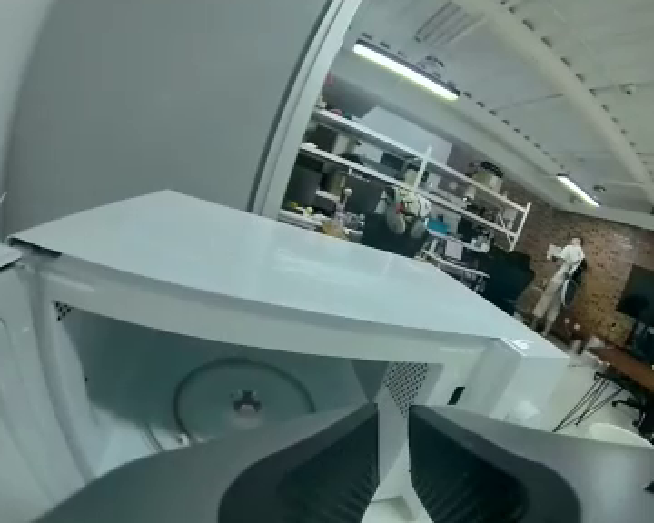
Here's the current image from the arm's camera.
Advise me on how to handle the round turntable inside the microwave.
Grip it gently by its edge and lift it straight up, keeping it level so it doesn't slip or knock the walls.
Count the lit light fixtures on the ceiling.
There are two lit light fixtures on the ceiling.
Pixel x=538, y=184 further away than the turntable @ x=242, y=396? (Y/N)
Y
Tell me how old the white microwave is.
I can't tell the microwave's age from this photo.
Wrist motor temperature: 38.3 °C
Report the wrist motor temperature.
38.3 °C
What's the range from the camera to pixel x=317, y=204?
about 10.6 ft
